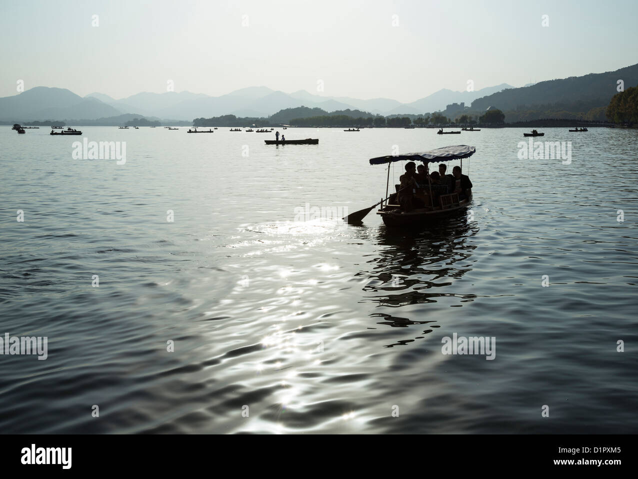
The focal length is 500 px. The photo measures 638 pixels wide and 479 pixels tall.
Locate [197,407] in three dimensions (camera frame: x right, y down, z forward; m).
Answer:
(-1.95, 2.70, 8.02)

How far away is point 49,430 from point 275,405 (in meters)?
3.38

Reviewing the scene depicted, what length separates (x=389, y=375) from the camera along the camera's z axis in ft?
30.0

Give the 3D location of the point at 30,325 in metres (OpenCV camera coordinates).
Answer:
(-6.98, 2.07, 12.11)

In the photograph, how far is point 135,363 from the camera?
983cm

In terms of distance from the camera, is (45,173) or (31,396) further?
(45,173)

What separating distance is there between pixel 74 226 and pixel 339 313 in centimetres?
1777

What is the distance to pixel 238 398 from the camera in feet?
27.3

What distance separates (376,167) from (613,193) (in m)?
32.7

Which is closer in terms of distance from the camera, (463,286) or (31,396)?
(31,396)

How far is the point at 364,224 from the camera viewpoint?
1030 inches

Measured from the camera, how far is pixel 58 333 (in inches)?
456

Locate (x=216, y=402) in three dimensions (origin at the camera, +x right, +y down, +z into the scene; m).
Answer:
(-1.68, 2.67, 8.19)

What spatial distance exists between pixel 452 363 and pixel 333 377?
2.43 metres

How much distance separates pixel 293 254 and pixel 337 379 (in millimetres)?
10793

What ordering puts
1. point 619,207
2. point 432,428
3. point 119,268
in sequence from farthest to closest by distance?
point 619,207
point 119,268
point 432,428

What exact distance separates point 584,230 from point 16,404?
2291 centimetres

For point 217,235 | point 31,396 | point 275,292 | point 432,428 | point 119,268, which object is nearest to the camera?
point 432,428

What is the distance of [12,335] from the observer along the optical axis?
11.5 metres

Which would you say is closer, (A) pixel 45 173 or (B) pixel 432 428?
(B) pixel 432 428

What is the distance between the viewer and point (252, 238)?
72.8 ft

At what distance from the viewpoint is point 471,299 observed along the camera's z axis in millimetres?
13733

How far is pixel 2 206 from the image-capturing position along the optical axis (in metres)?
31.3
